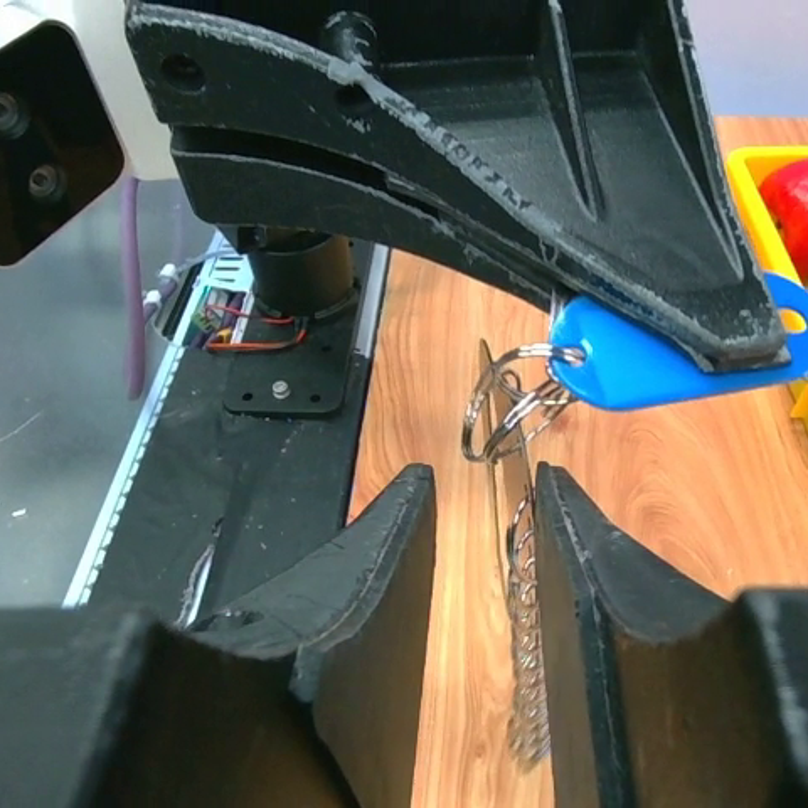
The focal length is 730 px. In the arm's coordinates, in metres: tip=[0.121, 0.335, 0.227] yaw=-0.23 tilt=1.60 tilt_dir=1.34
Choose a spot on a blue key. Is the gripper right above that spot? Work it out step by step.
Blue key: at (655, 362)
Spot straight below the gripper: (459, 769)
Gap right in the picture ≈ 0.032 m
Gap up in the picture ≈ -0.003 m
Picture right, in the arm's axes = (cos(yaw), sin(yaw)) = (cos(-0.23), sin(-0.23)) = (0.974, -0.228)
Picture up, in the arm's axes = (-sin(yaw), cos(yaw)) = (0.228, 0.974)
Move = gap right × picture right + gap up × picture up = 0.032 × (0.974, -0.228) + (-0.003) × (0.228, 0.974) = (0.030, -0.010) m
Goal = tip + move = (0.121, 0.335) + (0.030, -0.010) = (0.151, 0.325) m
Distance to move = √(0.030² + (-0.010)²) = 0.032 m
Lined up (within 0.02 m)? 0.032 ≥ 0.02, so no
